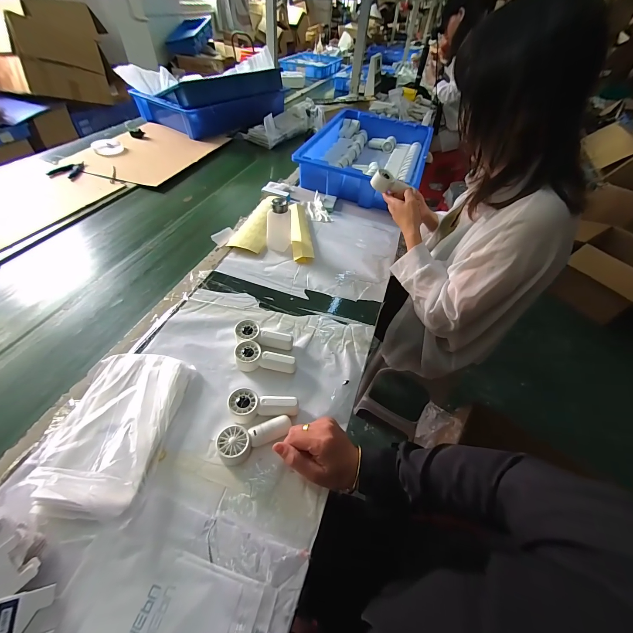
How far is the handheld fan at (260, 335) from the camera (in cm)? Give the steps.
Opposite edges: (234, 329), (293, 341)
Physical size ≈ 11.5 cm
Size in pixels = sqrt((293 - 234)^2 + (341 - 329)^2) = 60 px
Focal length ≈ 290 px
Depth = focal length * physical size / size in pixels = 290 * 11.5 / 60 = 55.6 cm
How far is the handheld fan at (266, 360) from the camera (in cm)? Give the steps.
Opposite edges: (234, 356), (294, 358)
Physical size ≈ 11.0 cm
Size in pixels = sqrt((294 - 234)^2 + (358 - 356)^2) = 60 px
Depth = focal length * physical size / size in pixels = 290 * 11.0 / 60 = 53.2 cm
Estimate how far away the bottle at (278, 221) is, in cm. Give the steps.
Opposite edges: (278, 197), (278, 252)
Physical size ≈ 14.1 cm
Size in pixels = 252 - 197 = 55 px
Depth = focal length * physical size / size in pixels = 290 * 14.1 / 55 = 74.3 cm
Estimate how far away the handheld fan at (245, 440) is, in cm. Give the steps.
Opposite edges: (220, 458), (288, 416)
Physical size ≈ 12.1 cm
Size in pixels = sqrt((288 - 220)^2 + (458 - 416)^2) = 80 px
Depth = focal length * physical size / size in pixels = 290 * 12.1 / 80 = 43.9 cm
